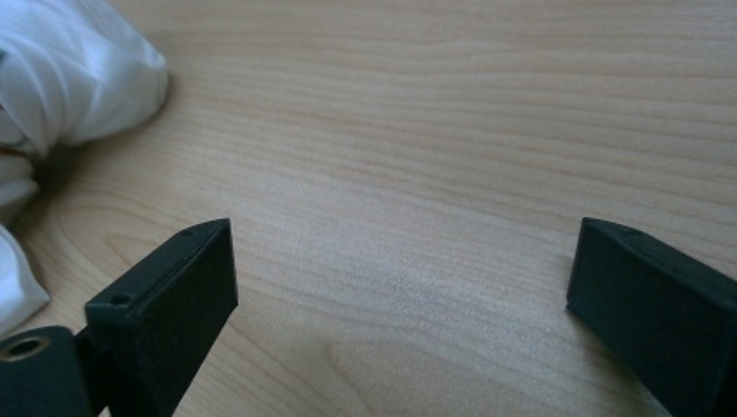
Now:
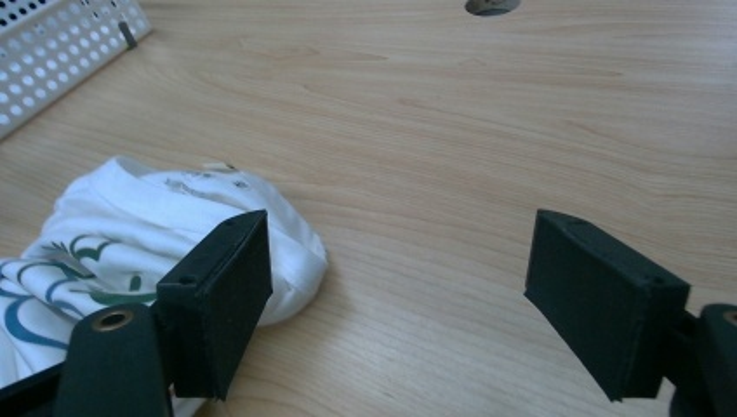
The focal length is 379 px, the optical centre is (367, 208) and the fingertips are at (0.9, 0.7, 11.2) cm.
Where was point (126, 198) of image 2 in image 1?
out of view
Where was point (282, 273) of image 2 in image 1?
[87, 68]
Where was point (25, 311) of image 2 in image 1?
out of view
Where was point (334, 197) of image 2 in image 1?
[201, 30]
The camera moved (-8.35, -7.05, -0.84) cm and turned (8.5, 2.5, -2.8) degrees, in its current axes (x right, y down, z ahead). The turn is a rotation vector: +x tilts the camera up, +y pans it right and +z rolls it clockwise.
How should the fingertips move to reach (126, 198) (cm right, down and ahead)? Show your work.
Same point in image 1: out of view, so can't triangulate
Depth: about 18.1 cm
Right of the camera: about -11.7 cm
Down from the camera: about -0.4 cm
From the fingertips = (right, down, depth) - fingertips = (-11.7, -0.4, 18.1) - (0.9, 0.7, 11.2) = (-12.6, -1.1, 6.9) cm
Between the fingers? no
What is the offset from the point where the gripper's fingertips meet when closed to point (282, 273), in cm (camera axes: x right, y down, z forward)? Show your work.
Same point in image 1: (87, 68)
Lens distortion: small
With the camera's turn undone = (87, 68) rotated by (-8.5, -2.5, 2.8) degrees = (80, 112)
Shift in x = 80 - 282 = -202 px
Pixels from centre = 80 - 367 = -287 px
Depth = (focal length * move right - pixels from centre * move ahead) / shift = (379 * (-8.35) - (-287) * (-0.84)) / (-202) = (-3164.65 - 241.08) / (-202) = -3405.73 / (-202) = 16.9 cm
Right of the camera = (x - centre x) * depth / focal length = (282 - 367) * 16.9 / 379 = -3.8 cm
Down from the camera = (y - centre y) * depth / focal length = (273 - 208) * 16.9 / 379 = 2.9 cm
From the fingertips = (right, down, depth) - fingertips = (-3.8, 2.9, 16.9) - (0.9, 0.7, 11.2) = (-4.7, 2.2, 5.7) cm
Between the fingers? no
